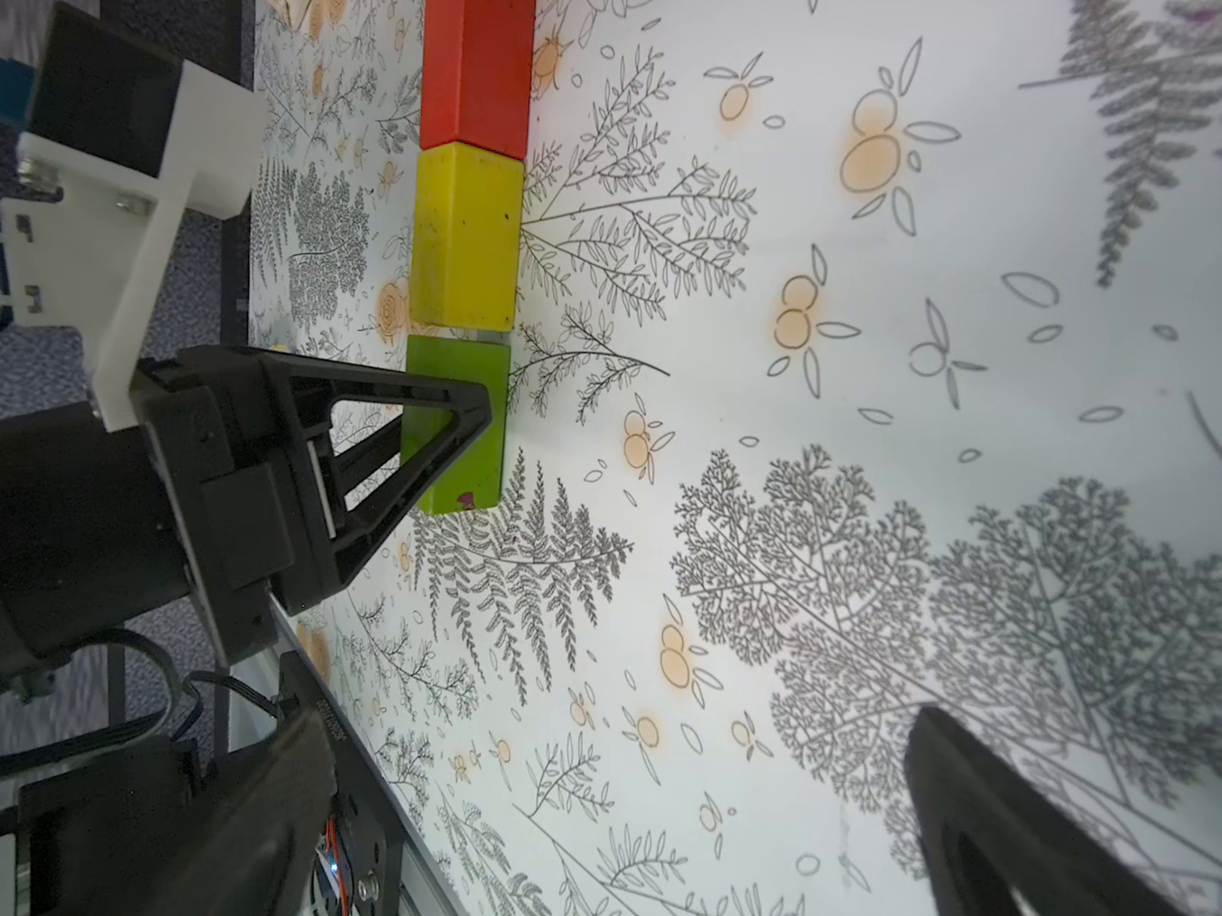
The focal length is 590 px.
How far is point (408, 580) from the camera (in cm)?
30.4
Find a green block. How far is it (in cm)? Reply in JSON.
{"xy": [462, 360], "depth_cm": 22.1}
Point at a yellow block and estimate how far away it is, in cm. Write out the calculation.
Position in the image: (468, 209)
Edges: (414, 232), (518, 239)
Size in the image = √((518 − 414)² + (239 − 232)²) = 104 px
Actual size ≈ 3.9 cm
Depth = focal length × actual size ÷ size in the image = 590 × 3.9 ÷ 104 = 22.1 cm
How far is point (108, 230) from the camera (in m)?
0.148
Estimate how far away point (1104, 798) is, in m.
0.102
